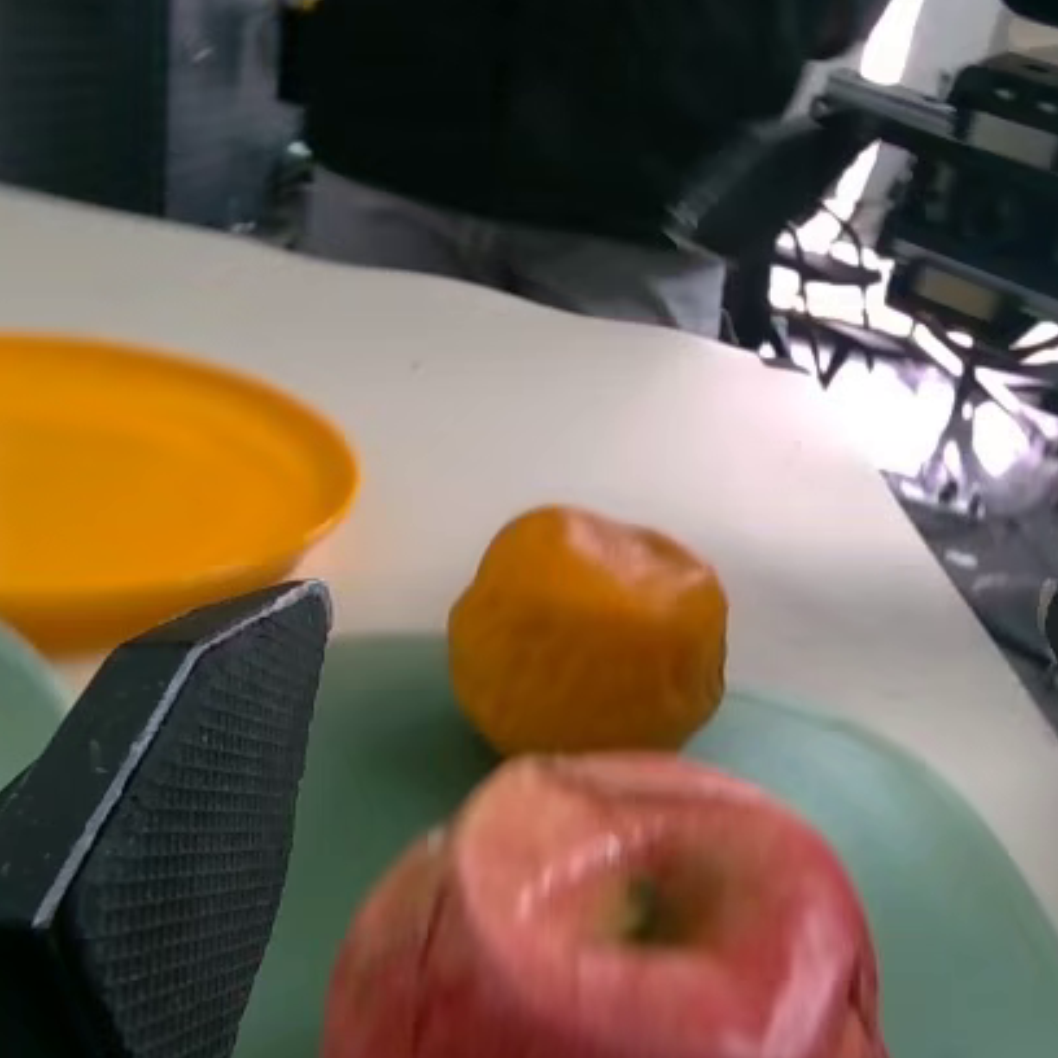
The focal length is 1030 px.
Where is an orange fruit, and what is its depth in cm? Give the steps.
Position in the image: (589, 621)
Edges: (449, 630), (724, 630)
Size in the image = 724 - 449 = 275 px
True size ≈ 6.6 cm
Depth = focal length * true size / size in the image = 1030 * 6.6 / 275 = 24.7 cm
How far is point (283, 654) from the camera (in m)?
0.089
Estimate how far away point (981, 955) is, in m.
0.229
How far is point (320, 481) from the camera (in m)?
0.359
